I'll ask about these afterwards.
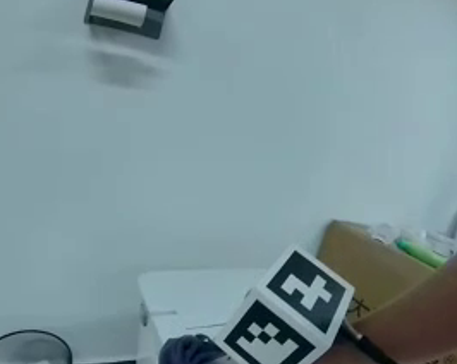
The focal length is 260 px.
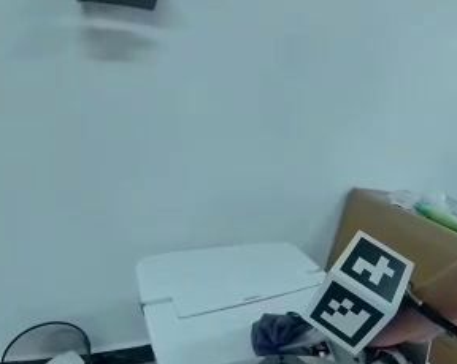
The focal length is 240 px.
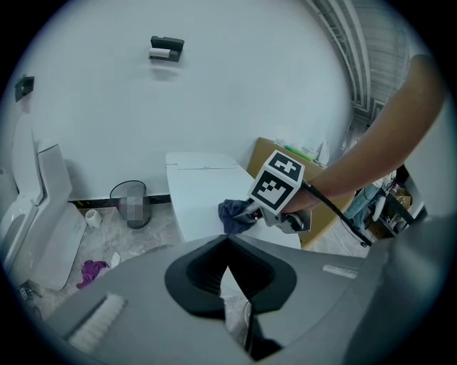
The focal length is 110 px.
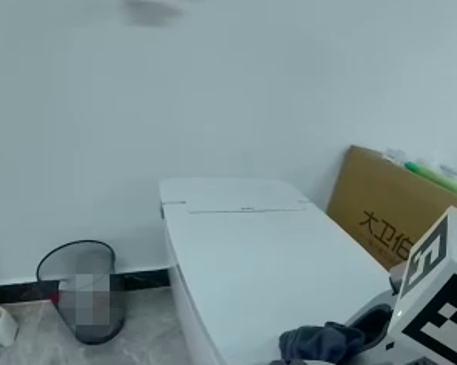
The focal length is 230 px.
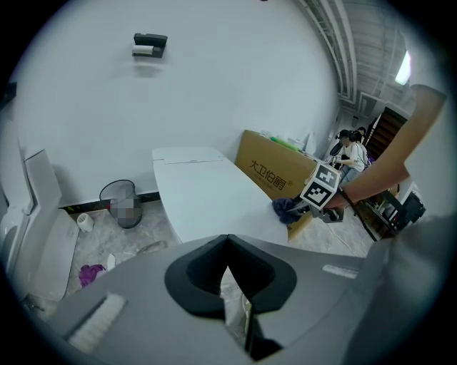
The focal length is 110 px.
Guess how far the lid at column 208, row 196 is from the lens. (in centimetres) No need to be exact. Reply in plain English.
It's about 34 centimetres away.

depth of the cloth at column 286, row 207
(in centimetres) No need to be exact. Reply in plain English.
32 centimetres, roughly.

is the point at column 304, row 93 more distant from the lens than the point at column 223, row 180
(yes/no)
yes

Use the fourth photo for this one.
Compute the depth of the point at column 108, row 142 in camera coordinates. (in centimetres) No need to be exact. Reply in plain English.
I'd estimate 69 centimetres.

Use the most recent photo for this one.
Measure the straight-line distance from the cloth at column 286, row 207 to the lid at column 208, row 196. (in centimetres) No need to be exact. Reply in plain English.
My estimate is 26 centimetres.

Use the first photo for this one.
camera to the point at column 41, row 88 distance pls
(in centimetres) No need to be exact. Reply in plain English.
Maybe 48 centimetres.

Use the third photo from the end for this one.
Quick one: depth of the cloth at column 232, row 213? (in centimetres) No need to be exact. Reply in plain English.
27 centimetres.

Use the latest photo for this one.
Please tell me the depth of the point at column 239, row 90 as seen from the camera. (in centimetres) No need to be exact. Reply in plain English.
65 centimetres from the camera.

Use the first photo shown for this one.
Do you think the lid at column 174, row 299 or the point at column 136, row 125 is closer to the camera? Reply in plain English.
The lid at column 174, row 299 is closer.

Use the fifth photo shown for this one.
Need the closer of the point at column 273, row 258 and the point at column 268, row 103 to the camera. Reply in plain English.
The point at column 273, row 258 sits closer.

